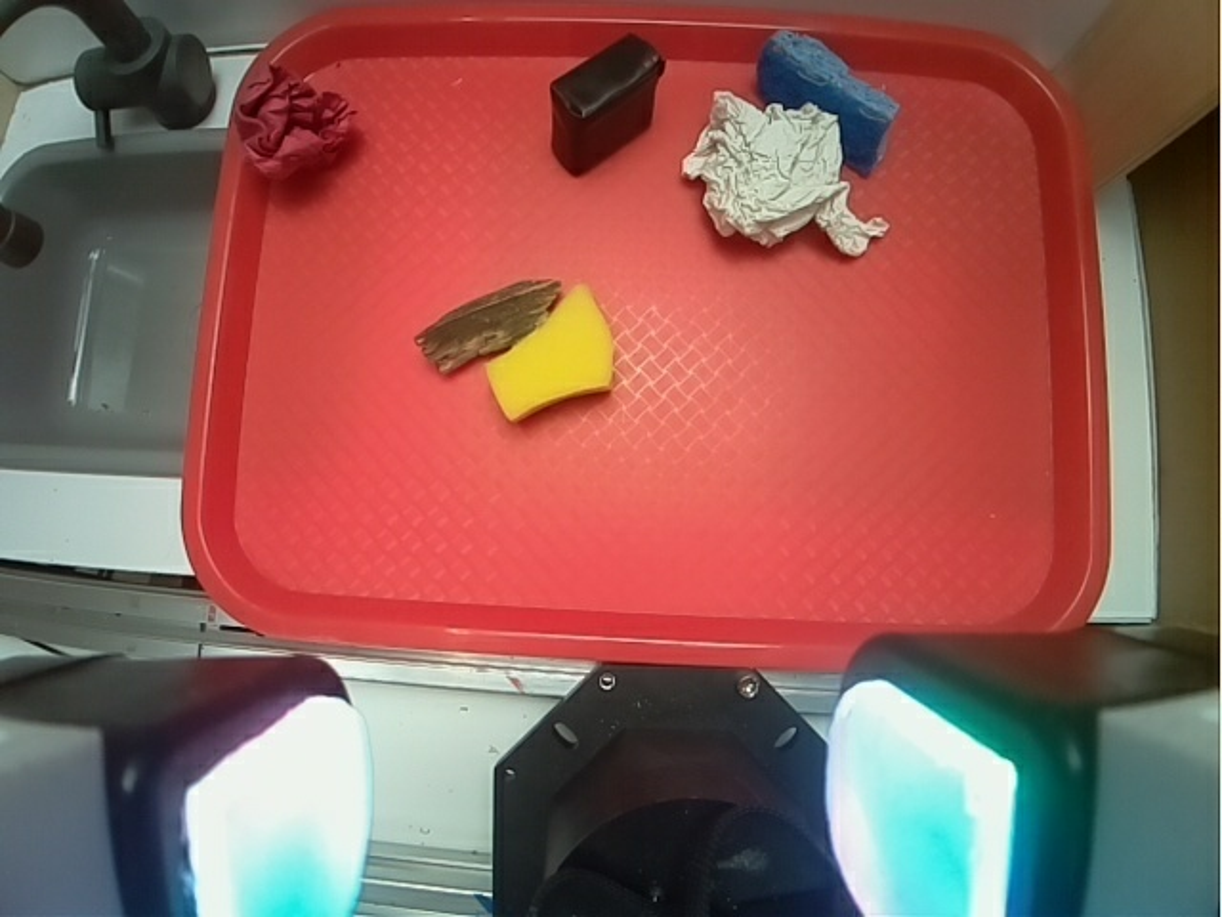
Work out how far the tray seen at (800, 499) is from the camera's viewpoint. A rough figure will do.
28 cm

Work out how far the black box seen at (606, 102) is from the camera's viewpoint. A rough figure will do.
26 cm

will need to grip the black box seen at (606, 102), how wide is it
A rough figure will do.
6 cm

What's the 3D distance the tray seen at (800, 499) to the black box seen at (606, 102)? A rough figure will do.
19 cm

